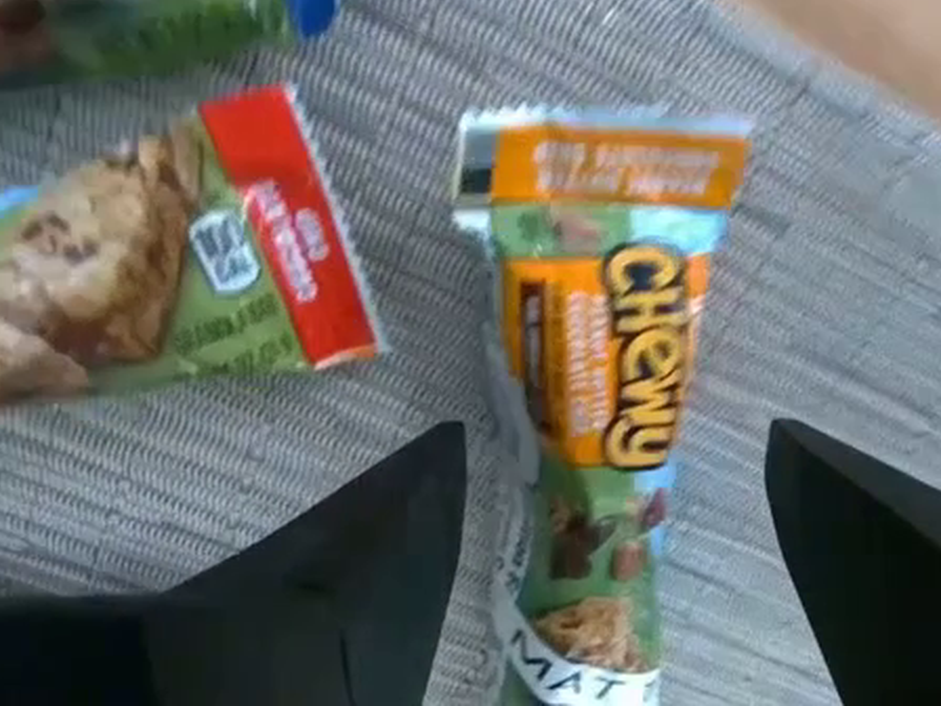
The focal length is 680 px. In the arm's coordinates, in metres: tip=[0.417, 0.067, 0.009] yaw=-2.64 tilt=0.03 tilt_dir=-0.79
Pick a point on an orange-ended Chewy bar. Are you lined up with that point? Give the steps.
Orange-ended Chewy bar: pixel (610, 349)
Going straight down, the gripper lands at: (615, 446)
Error right in the picture ≈ -0.002 m
Error up in the picture ≈ 0.018 m
Picture right, in the arm's axes = (cos(yaw), sin(yaw)) = (cos(-2.64), sin(-2.64)) = (-0.877, -0.481)
Picture up, in the arm's axes = (-sin(yaw), cos(yaw)) = (0.481, -0.877)
Move = error right × picture right + error up × picture up = -0.002 × (-0.877, -0.481) + 0.018 × (0.481, -0.877) = (0.010, -0.015) m
Goal = tip + move = (0.417, 0.067) + (0.010, -0.015) = (0.427, 0.052) m
Length of the move = √(0.010² + (-0.015)²) = 0.018 m
Lined up (within 0.02 m)? 0.018 < 0.02, so yes
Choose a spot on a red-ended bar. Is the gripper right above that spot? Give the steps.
Red-ended bar: pixel (124, 288)
Going straight down, the gripper lands at: (615, 446)
Error right in the picture ≈ -0.069 m
Error up in the picture ≈ 0.029 m
Picture right, in the arm's axes = (cos(yaw), sin(yaw)) = (cos(-2.64), sin(-2.64)) = (-0.877, -0.481)
Picture up, in the arm's axes = (-sin(yaw), cos(yaw)) = (0.481, -0.877)
Move = error right × picture right + error up × picture up = -0.069 × (-0.877, -0.481) + 0.029 × (0.481, -0.877) = (0.074, 0.008) m
Goal = tip + move = (0.417, 0.067) + (0.074, 0.008) = (0.491, 0.075) m
Length of the move = √(0.074² + 0.008²) = 0.074 m
Lined up (within 0.02 m)? 0.074 ≥ 0.02, so no
